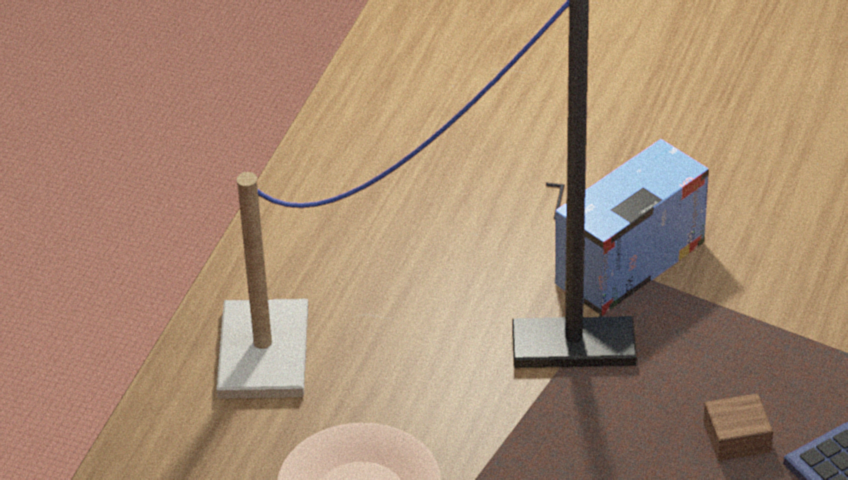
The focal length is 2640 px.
Query: Give me the range from the camera to the box located at [637, 224]. Measure in metres. No need to be exact.
Result: 2.4 m.
Query: 2 m: is point [564, 21] farther than that from the camera? Yes or no?
Result: Yes.
Query: Roughly how far is the block located at [738, 427] from point [535, 344] in the actual scene (metres)? No need to be exact.
Result: 0.2 m.
Query: Work out how far the block located at [738, 427] is from the camera's viewpoint. Measure in metres. No need to be exact.
Result: 2.3 m.
Query: What's the straight distance from the box located at [637, 224] over to point [249, 10] (metres)? No need to be exact.
Result: 1.9 m.
Query: Pick the farther one: point [546, 423] or point [249, 10].
Result: Point [249, 10].
Query: depth check: point [259, 38] vs point [229, 349], which is farther
Result: Point [259, 38].
